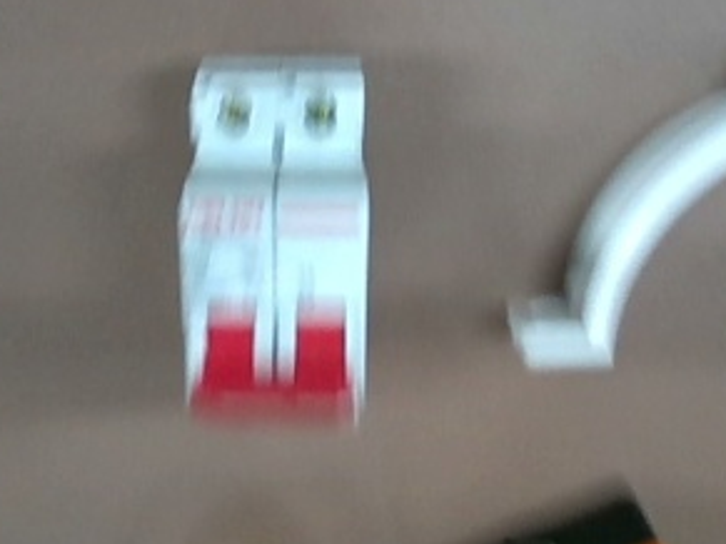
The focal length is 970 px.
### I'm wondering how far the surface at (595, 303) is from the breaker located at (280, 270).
around 9.2 centimeters

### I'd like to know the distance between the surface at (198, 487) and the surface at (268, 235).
around 12.2 centimeters

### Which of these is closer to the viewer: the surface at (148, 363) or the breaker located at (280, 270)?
the breaker located at (280, 270)

